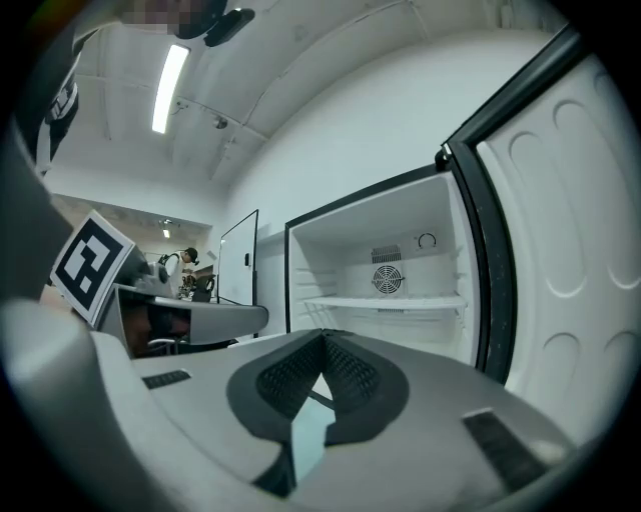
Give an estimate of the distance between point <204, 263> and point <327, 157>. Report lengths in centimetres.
The distance is about 313.9 cm.
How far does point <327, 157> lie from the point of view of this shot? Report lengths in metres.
About 0.980 m from the camera.
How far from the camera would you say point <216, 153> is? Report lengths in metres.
Estimated at 1.905 m.
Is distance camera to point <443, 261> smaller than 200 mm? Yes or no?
No
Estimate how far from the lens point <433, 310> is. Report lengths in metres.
Somewhere near 0.320 m.
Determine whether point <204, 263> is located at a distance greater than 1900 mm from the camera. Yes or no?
Yes
